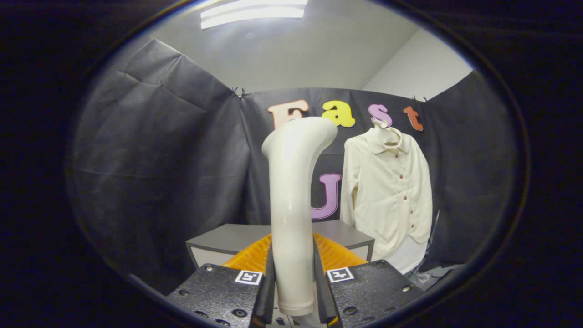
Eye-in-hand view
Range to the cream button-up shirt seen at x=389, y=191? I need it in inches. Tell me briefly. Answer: 18.5 inches or so.
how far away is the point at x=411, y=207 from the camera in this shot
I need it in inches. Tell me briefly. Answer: Somewhere near 17.5 inches.
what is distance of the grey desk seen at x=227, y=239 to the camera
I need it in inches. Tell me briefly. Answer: 14.4 inches or so.
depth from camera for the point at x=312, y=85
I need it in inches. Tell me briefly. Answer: Close to 89.3 inches.
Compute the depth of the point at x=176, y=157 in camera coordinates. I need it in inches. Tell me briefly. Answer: Roughly 16.9 inches from the viewpoint.
